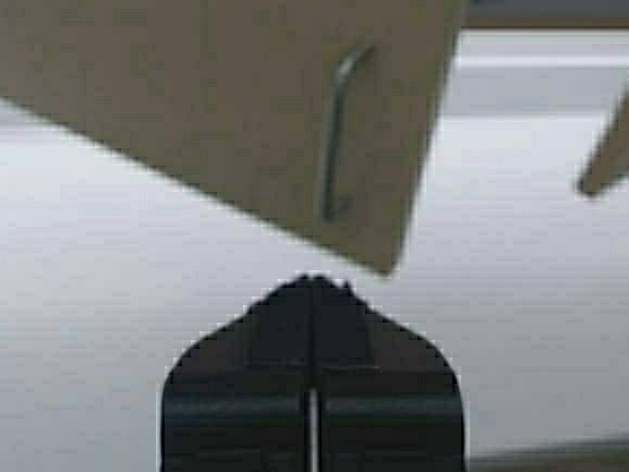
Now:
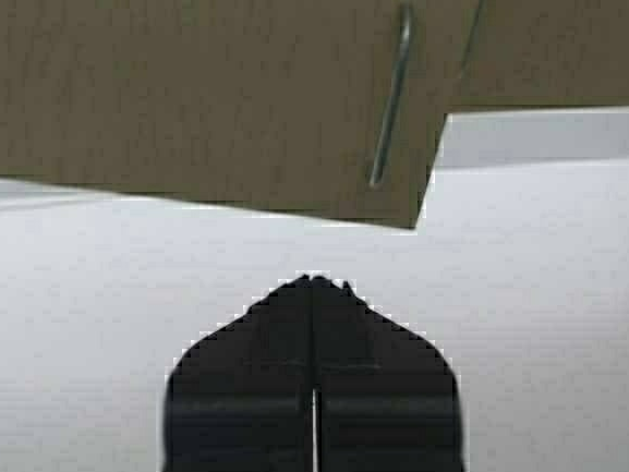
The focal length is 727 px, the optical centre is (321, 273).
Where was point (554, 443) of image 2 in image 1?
[582, 373]
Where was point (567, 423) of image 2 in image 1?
[596, 357]
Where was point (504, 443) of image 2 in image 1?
[535, 370]
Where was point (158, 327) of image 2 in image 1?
[224, 251]
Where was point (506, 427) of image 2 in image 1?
[538, 357]
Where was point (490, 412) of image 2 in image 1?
[523, 343]
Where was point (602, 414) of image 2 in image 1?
out of view
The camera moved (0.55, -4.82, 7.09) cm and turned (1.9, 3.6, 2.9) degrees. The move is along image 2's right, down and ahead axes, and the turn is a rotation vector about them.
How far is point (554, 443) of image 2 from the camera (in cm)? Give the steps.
In image 1: (582, 373)
Lens distortion: small
Without the rotation = (582, 373) rotated by (-1.9, -3.6, -2.9) degrees = (538, 383)
Shift in y = 383 - 443 = -60 px
Pixels from centre = 383 - 273 = 110 px
Depth = (focal length * move down - pixels from centre * move ahead) / shift = (727 * (-4.82) - 110 * 7.09) / (-60) = (-3504.14 - 779.9) / (-60) = -4284.04 / (-60) = 71.4 cm
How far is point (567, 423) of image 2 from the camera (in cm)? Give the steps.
In image 1: (596, 357)
Lens distortion: small
Without the rotation = (596, 357) rotated by (-1.9, -3.6, -2.9) degrees = (550, 367)
Shift in y = 367 - 423 = -56 px
Pixels from centre = 367 - 273 = 94 px
Depth = (focal length * move down - pixels from centre * move ahead) / shift = (727 * (-4.82) - 94 * 7.09) / (-56) = (-3504.14 - 666.46) / (-56) = -4170.6 / (-56) = 74.5 cm
